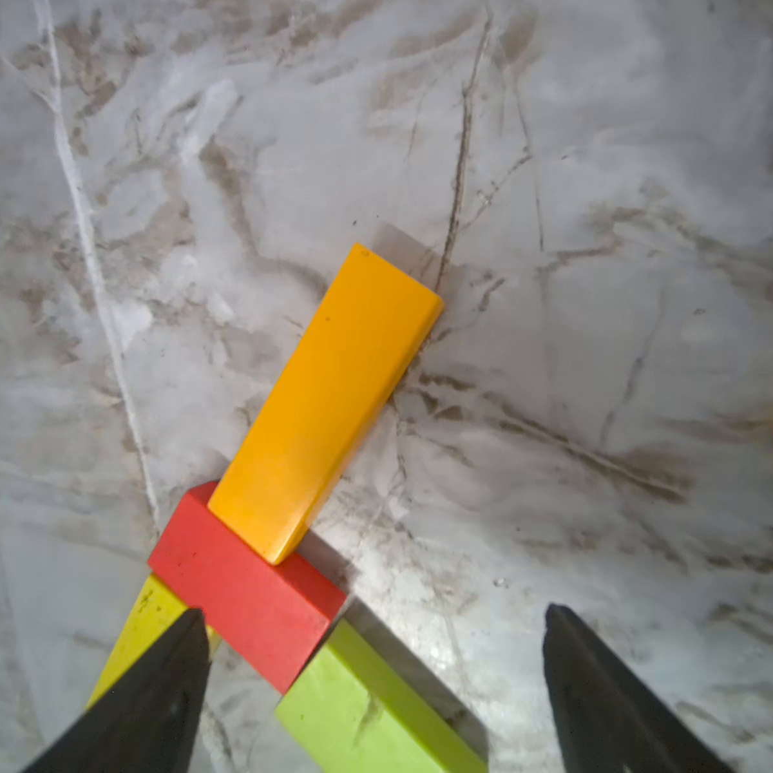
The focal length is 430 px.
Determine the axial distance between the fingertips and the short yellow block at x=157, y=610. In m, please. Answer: 0.034 m.
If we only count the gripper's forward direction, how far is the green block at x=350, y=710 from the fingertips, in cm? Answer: 1.1 cm.
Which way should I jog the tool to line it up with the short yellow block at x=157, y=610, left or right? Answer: Left.
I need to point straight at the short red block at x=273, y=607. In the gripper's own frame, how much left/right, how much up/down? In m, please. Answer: 0.033 m to the left, 0.029 m down.
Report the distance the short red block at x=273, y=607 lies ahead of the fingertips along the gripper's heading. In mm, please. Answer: 27 mm.
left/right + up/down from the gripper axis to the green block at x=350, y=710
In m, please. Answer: 0.009 m to the left, 0.049 m down.
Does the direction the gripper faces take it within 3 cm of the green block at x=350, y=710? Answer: No.
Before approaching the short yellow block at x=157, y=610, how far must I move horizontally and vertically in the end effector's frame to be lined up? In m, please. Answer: 0.074 m to the left, 0.039 m down.
